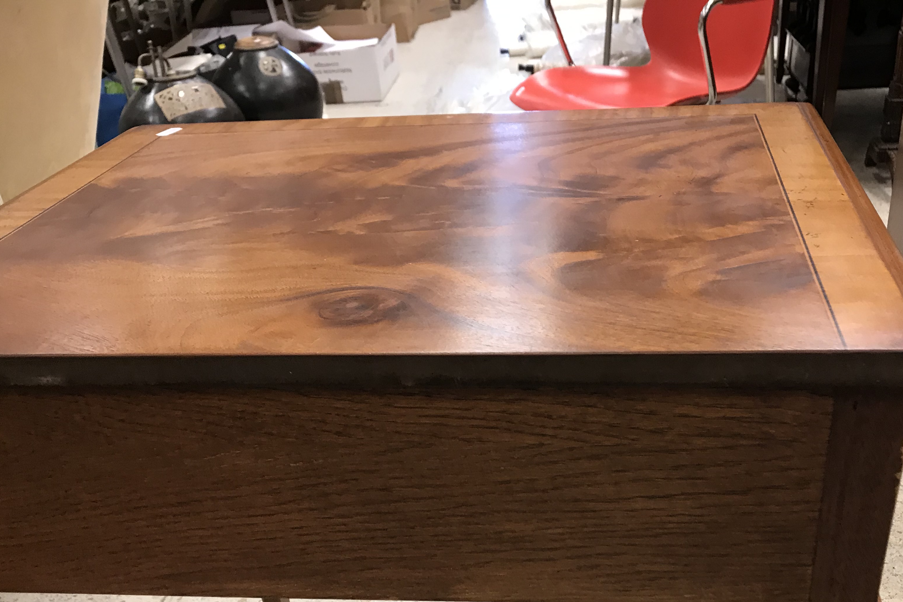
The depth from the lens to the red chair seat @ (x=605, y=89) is 269.6 cm.
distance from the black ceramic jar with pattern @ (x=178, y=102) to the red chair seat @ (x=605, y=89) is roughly 109.2 cm
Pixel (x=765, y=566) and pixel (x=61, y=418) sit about 67.5 cm from each other.
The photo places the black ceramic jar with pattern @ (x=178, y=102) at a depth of 302.0 cm.
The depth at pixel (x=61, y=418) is 113.6 cm.
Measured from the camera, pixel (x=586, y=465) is 111.8 cm away.
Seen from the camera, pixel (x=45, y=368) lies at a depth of 110.9 cm.
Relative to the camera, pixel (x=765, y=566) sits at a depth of 114.0 cm.
